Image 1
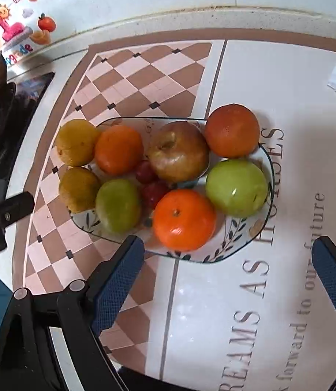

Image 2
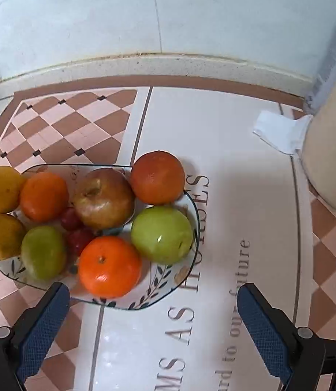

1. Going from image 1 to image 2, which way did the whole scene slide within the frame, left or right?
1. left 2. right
1
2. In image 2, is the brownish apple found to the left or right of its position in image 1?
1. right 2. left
2
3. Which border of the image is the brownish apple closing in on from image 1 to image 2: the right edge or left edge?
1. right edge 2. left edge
2
